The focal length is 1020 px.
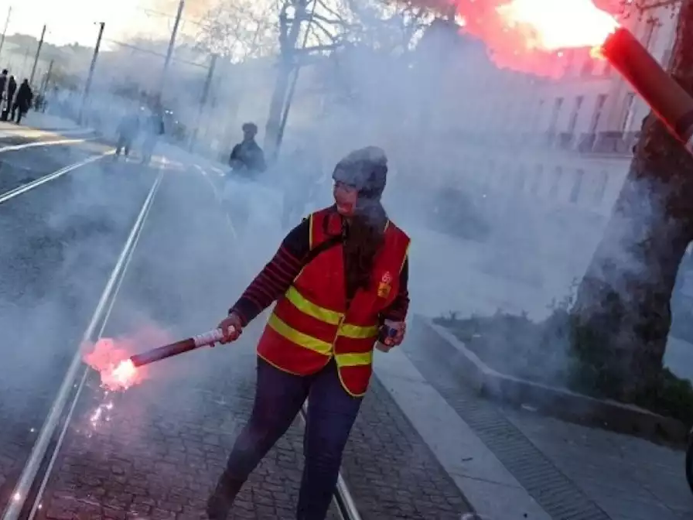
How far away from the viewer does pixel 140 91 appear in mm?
44114

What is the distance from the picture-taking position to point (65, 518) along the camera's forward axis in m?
4.60

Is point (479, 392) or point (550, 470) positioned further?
point (479, 392)

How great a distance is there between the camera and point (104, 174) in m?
24.4

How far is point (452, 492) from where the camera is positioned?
21.0ft

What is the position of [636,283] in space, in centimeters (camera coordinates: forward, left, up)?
(996, -283, -23)

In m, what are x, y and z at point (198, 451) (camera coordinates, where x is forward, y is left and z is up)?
(5.98, 0.86, -1.12)

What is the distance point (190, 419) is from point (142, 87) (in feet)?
135

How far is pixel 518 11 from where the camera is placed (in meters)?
3.81

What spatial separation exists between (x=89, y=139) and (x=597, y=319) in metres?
35.2

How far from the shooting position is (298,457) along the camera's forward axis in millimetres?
6253

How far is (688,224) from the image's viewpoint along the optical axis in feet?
32.1

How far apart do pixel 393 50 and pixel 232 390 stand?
8404mm

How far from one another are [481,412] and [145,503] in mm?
4386

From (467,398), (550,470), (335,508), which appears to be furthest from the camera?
(467,398)

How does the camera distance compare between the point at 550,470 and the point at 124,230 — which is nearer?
the point at 550,470

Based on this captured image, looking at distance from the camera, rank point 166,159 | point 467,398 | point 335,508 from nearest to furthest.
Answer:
1. point 335,508
2. point 467,398
3. point 166,159

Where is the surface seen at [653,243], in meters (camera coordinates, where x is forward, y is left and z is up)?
(9.88, -2.97, 0.16)

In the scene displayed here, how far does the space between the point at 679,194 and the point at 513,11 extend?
20.6 feet

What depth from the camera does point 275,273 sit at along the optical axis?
4644 millimetres

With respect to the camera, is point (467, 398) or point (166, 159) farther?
point (166, 159)

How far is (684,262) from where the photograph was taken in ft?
81.8

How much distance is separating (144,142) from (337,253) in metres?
28.3
